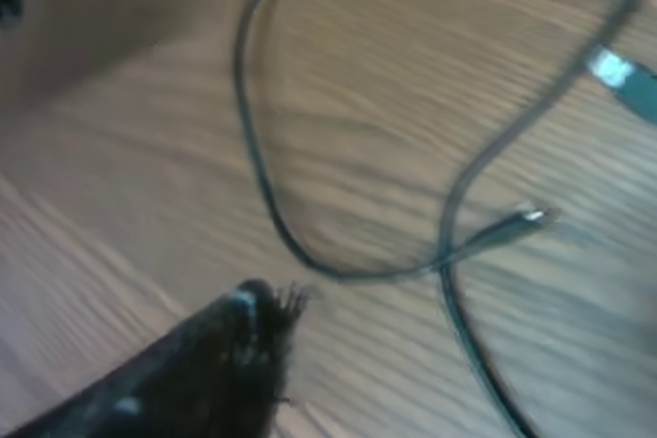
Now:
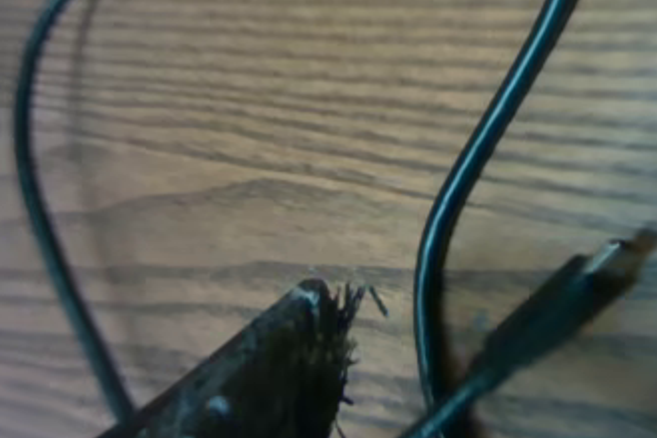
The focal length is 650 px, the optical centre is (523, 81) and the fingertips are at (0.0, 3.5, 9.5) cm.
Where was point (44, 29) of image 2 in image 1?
out of view
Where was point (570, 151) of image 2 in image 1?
[533, 164]
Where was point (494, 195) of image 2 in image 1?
[493, 172]
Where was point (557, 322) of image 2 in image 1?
[505, 235]
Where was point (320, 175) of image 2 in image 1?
[405, 133]
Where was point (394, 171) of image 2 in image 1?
[446, 145]
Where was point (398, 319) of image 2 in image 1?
[434, 214]
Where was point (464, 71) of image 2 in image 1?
[494, 110]
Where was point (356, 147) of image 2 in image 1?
[430, 127]
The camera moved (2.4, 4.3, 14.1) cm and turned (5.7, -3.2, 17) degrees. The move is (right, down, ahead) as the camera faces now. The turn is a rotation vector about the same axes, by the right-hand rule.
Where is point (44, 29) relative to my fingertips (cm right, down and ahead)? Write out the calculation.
In image 1: out of view, so can't triangulate
Depth by eye ~ 20.6 cm
Right of the camera ~ -15.4 cm
Down from the camera ~ -1.7 cm
Offset = (right, down, depth) - fingertips = (-15.4, -1.7, 20.6) - (0.0, 3.5, 9.5) = (-15.4, -5.2, 11.1) cm
Between the fingers? no
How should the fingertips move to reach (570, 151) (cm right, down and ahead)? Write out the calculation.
In image 1: (533, 164)
Lens distortion: small
With the camera's turn undone = (533, 164) rotated by (-5.7, 3.2, -17) degrees = (603, 218)
Parallax in y = 218 - 151 = 67 px
Pixels from centre = 218 - 81 = 137 px
Depth = (focal length * move down - pixels from centre * move ahead) / parallax = (650 * 4.3 - 137 * 14.1) / 67 = (2795 - 1931.7) / 67 = 863.3 / 67 = 12.9 cm
Right of the camera = (x - centre x) * depth / focal length = (570 - 523) * 12.9 / 650 = 0.9 cm
Down from the camera = (y - centre y) * depth / focal length = (151 - 81) * 12.9 / 650 = 1.4 cm
Offset = (right, down, depth) - fingertips = (0.9, 1.4, 12.9) - (0.0, 3.5, 9.5) = (0.9, -2.1, 3.4) cm
Between the fingers? no
